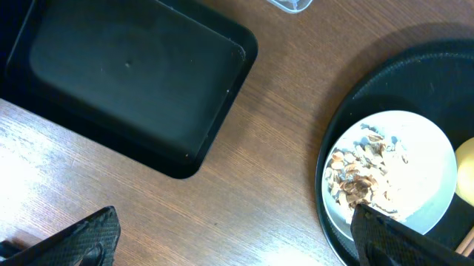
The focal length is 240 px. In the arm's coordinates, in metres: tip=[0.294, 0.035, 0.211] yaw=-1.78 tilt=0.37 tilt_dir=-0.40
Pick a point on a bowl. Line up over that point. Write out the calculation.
Bowl: pixel (402, 125)
Spot straight below the gripper: (224, 143)
Error right in the image ≈ 0.240 m
Error up in the image ≈ 0.026 m
Image right, in the arm's axes = (cos(yaw), sin(yaw)) = (cos(-1.78), sin(-1.78)) = (-0.208, -0.978)
Image up, in the arm's axes = (-sin(yaw), cos(yaw)) = (0.978, -0.208)
Move = error right × image right + error up × image up = 0.240 × (-0.208, -0.978) + 0.026 × (0.978, -0.208) = (-0.024, -0.240) m
Goal = tip + move = (0.294, 0.035) + (-0.024, -0.240) = (0.270, -0.205) m
Length of the move = √((-0.024)² + (-0.240)²) = 0.241 m
Lined up before moving (within 0.02 m)? 0.241 ≥ 0.02, so no
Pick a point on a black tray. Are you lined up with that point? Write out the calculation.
Black tray: pixel (420, 83)
Spot straight below the gripper: (224, 143)
Error right in the image ≈ 0.266 m
Error up in the image ≈ 0.084 m
Image right, in the arm's axes = (cos(yaw), sin(yaw)) = (cos(-1.78), sin(-1.78)) = (-0.208, -0.978)
Image up, in the arm's axes = (-sin(yaw), cos(yaw)) = (0.978, -0.208)
Move = error right × image right + error up × image up = 0.266 × (-0.208, -0.978) + 0.084 × (0.978, -0.208) = (0.027, -0.278) m
Goal = tip + move = (0.294, 0.035) + (0.027, -0.278) = (0.321, -0.243) m
Length of the move = √(0.027² + (-0.278)²) = 0.279 m
Lined up (within 0.02 m)? 0.279 ≥ 0.02, so no
